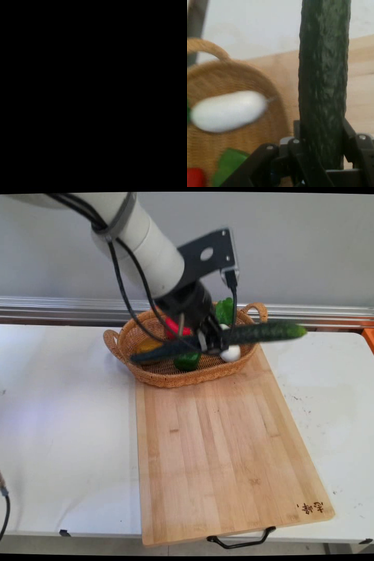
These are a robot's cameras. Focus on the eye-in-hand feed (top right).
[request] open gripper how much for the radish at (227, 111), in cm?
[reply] 6 centimetres
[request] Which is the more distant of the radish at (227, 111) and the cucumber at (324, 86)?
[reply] The radish
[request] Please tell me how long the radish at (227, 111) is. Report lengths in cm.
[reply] 13 centimetres
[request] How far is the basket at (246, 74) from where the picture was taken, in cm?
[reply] 40 centimetres
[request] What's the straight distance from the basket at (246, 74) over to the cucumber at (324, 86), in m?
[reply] 0.26 metres
